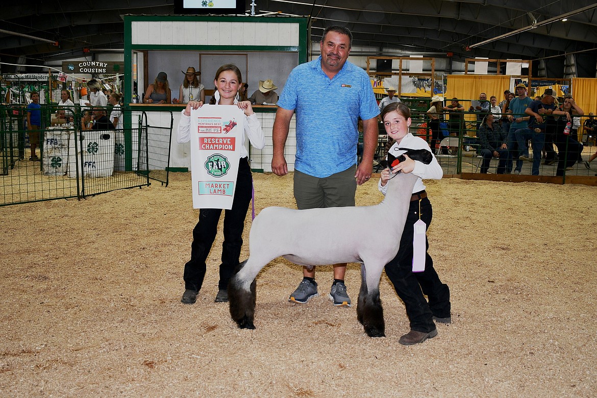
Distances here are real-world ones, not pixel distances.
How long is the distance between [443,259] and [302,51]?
24.9 ft

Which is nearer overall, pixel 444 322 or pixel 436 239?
pixel 444 322

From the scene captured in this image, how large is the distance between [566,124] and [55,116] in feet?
49.3

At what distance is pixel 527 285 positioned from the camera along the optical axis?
15.2ft

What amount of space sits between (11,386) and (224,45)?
10005 millimetres

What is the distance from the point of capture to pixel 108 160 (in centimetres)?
1072

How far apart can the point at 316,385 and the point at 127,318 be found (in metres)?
1.64

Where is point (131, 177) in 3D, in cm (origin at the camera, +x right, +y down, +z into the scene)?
(-349, -45, 1071)

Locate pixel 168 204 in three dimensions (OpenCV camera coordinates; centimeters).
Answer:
(-206, 9, 813)

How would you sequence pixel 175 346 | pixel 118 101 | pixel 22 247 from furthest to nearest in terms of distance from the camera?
pixel 118 101 → pixel 22 247 → pixel 175 346

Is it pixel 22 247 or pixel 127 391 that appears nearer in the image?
pixel 127 391

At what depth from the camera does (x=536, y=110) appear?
12.3 meters

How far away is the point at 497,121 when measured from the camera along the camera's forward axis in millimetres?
12375

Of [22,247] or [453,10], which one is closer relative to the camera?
[22,247]

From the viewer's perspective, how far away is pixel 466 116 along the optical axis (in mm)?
20875

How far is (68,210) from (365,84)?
18.5 feet

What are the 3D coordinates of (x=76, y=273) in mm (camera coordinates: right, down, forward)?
(-2094, 701, 4836)

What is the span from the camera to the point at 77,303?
4.06m

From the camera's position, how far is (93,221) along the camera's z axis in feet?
22.8

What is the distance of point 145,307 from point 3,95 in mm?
21691

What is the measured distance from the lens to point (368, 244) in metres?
3.26

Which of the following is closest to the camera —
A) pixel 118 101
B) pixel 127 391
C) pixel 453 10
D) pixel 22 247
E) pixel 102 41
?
pixel 127 391

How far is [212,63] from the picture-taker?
14633mm
